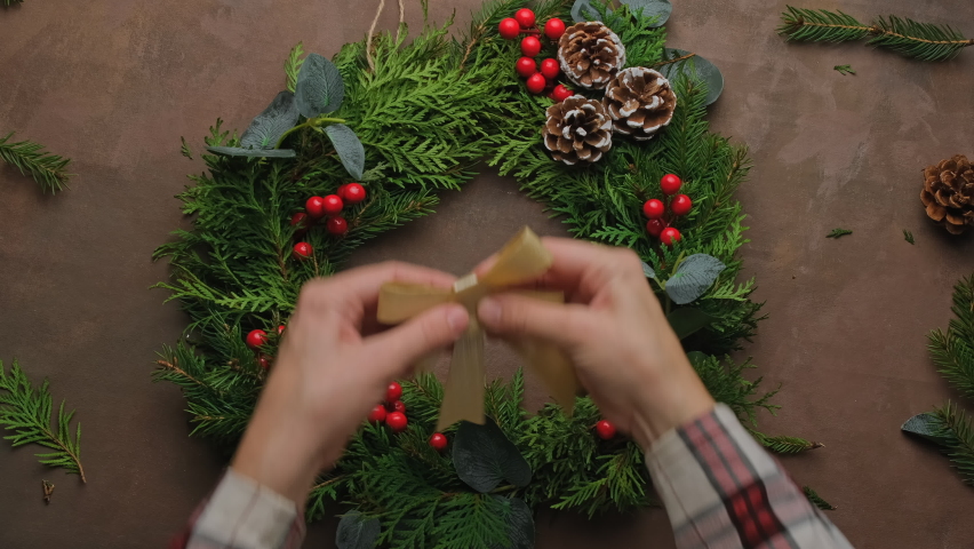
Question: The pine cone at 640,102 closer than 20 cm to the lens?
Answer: No

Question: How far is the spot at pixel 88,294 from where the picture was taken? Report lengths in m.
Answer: About 0.624 m

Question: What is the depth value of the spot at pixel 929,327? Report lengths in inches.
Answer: About 25.7 in

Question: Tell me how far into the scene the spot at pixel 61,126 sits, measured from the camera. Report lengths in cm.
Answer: About 63.7 cm

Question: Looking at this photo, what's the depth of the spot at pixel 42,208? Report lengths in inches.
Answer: About 24.8 in

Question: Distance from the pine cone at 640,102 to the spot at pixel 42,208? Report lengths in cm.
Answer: About 38.3 cm

